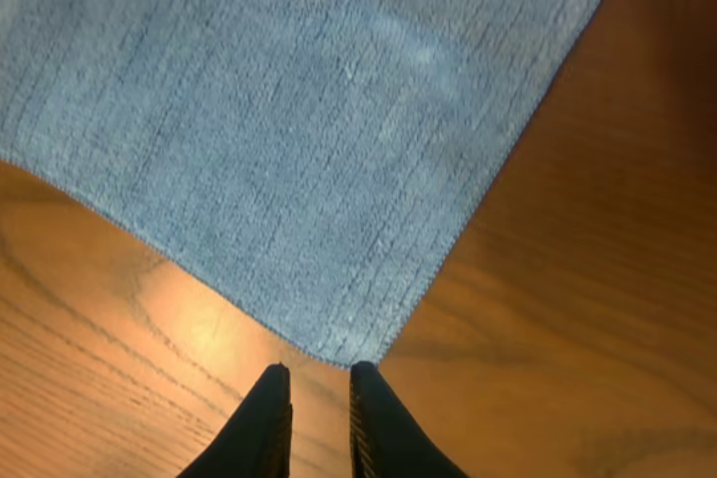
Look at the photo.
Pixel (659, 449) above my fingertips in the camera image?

no

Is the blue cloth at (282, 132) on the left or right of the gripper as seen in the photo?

left

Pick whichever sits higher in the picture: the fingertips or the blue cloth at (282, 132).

the blue cloth at (282, 132)

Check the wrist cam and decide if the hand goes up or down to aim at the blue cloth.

up

